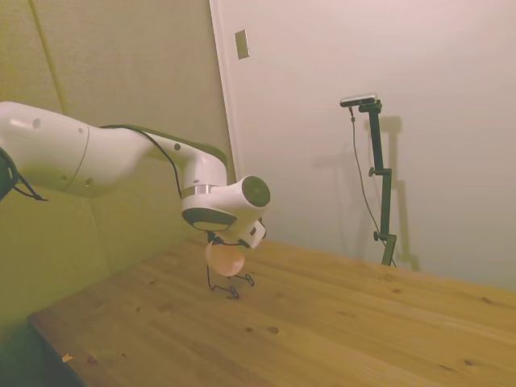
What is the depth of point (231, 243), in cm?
81.1
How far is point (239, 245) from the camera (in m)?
0.80
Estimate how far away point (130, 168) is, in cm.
49.8
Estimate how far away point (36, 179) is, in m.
0.42
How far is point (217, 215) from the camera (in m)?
0.62
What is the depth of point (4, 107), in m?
0.39
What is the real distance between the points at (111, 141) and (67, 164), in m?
0.07
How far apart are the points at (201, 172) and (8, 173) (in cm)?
32.1
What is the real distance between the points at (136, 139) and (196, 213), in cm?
17.2
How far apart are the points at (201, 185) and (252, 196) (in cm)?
10.2
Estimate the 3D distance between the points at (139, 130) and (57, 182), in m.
0.16
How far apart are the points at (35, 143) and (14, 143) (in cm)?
2.1
